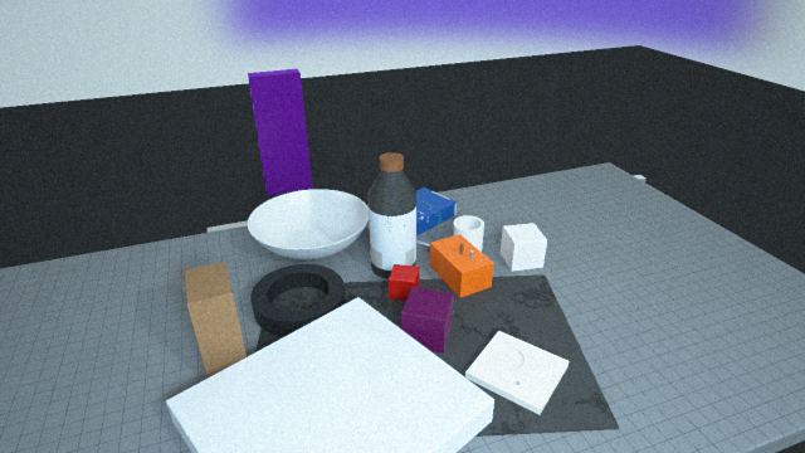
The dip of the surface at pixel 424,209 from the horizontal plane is 1°.
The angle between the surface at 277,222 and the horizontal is 44°.
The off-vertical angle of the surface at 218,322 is 0°.
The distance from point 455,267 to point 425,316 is 11.4 cm.
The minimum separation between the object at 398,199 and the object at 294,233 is 1.8 cm.
